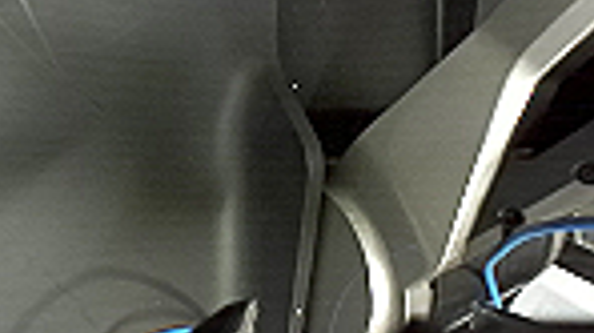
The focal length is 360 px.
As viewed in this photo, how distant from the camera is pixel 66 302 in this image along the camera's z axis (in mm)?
171

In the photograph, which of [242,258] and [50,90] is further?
[242,258]

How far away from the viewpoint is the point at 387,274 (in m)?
0.17

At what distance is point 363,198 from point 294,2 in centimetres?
14.5

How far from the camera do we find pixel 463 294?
0.20 meters

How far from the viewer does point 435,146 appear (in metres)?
0.16

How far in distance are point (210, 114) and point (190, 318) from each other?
12.0 cm

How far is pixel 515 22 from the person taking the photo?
13.7 centimetres

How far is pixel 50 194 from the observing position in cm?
15.9

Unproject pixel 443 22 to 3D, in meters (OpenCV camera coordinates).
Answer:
(0.129, -0.127, 0.321)

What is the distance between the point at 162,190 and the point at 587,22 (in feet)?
0.62

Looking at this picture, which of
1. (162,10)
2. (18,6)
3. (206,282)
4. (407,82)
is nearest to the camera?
(18,6)

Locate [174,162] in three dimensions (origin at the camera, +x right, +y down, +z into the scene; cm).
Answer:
(-6.4, -0.2, 18.6)

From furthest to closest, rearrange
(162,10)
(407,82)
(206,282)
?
(407,82)
(206,282)
(162,10)

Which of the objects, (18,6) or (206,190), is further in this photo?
(206,190)

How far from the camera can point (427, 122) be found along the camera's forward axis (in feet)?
0.52

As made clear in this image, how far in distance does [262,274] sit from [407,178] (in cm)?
10.3

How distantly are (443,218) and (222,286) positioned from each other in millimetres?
134

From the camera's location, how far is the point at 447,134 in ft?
0.50

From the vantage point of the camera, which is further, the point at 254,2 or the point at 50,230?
the point at 254,2

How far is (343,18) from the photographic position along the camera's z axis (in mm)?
268

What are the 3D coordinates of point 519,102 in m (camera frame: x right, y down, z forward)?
(0.085, -0.024, 0.139)

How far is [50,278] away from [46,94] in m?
0.09
